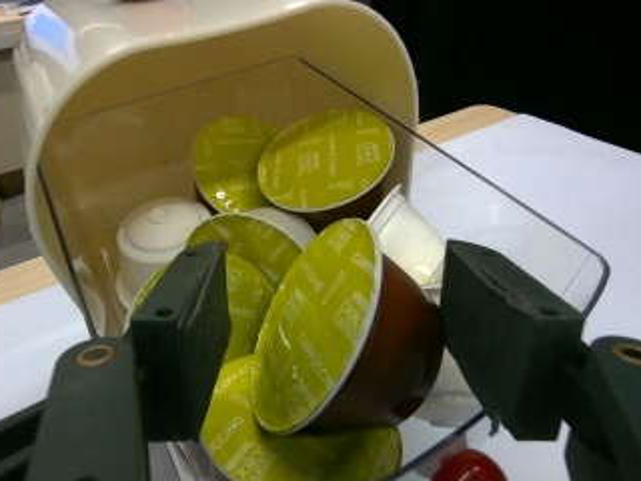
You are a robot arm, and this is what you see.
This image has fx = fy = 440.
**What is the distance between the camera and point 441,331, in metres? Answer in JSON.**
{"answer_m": 0.092}

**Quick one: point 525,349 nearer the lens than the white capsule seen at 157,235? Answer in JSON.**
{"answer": true}

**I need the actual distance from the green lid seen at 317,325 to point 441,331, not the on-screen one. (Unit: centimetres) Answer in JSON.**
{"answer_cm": 2.7}

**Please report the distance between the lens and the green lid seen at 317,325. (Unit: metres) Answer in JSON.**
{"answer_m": 0.085}

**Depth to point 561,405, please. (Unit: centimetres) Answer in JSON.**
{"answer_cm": 6.9}

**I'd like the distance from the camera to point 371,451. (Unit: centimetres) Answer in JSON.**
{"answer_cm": 8.7}

